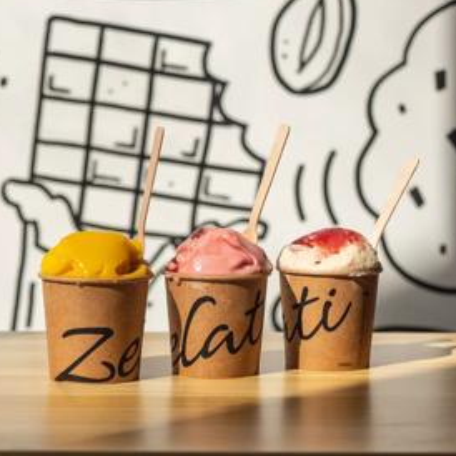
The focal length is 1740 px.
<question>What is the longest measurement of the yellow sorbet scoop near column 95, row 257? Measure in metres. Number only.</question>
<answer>0.07</answer>
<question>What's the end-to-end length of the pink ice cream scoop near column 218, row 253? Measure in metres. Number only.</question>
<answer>0.06</answer>
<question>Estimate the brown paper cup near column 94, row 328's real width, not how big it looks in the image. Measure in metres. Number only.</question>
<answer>0.07</answer>
